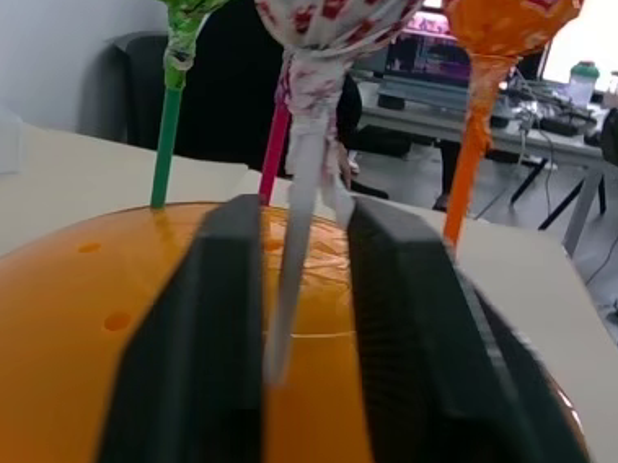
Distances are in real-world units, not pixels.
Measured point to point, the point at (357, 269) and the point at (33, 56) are 851 mm apart.
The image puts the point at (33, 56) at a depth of 817 mm.
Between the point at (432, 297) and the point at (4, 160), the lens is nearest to the point at (432, 297).
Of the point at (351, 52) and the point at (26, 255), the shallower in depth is the point at (351, 52).
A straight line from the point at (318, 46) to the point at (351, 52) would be 5 mm long.
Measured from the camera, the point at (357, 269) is 89 mm away.
